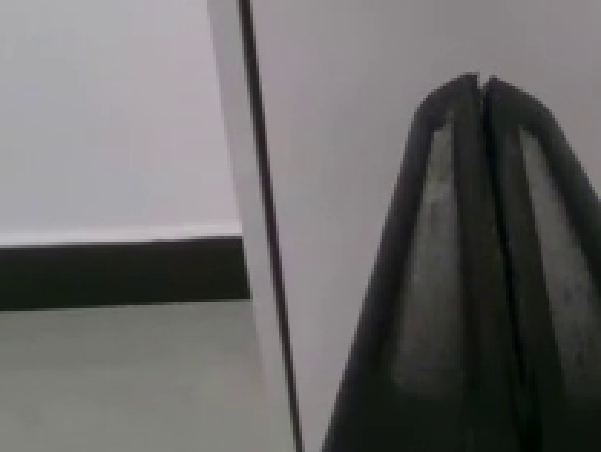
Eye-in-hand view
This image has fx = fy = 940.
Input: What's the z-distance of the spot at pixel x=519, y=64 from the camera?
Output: 28.8 centimetres
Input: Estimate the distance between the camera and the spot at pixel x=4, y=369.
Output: 80.7 centimetres
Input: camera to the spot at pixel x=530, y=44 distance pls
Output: 28.3 centimetres
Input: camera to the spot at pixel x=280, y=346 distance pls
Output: 37.2 centimetres
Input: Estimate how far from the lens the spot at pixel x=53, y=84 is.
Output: 67.9 centimetres
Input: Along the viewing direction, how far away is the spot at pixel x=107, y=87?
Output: 68.0 centimetres
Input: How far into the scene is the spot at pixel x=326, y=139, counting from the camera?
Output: 30.5 centimetres
